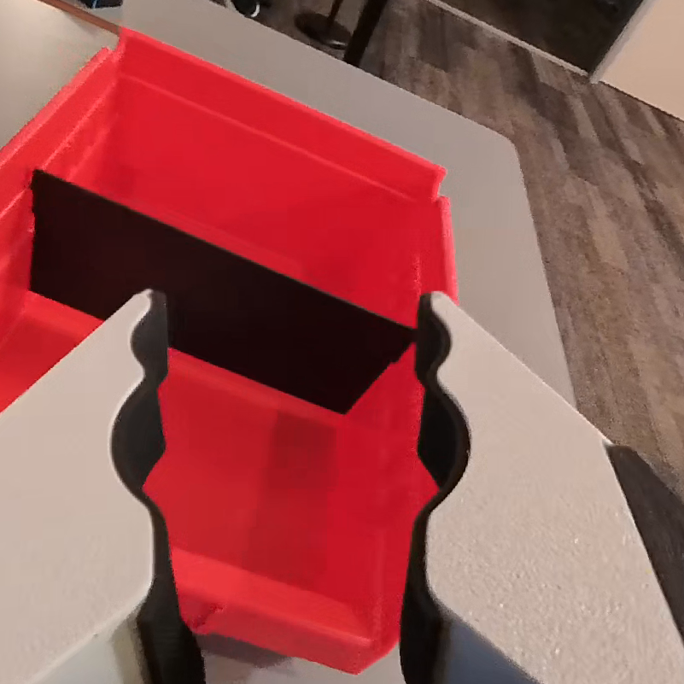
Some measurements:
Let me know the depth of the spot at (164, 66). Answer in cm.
40 cm
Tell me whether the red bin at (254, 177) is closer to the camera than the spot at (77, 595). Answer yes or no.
no
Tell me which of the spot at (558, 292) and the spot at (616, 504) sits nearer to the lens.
the spot at (616, 504)
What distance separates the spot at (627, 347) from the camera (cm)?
208 cm
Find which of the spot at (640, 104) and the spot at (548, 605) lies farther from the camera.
the spot at (640, 104)
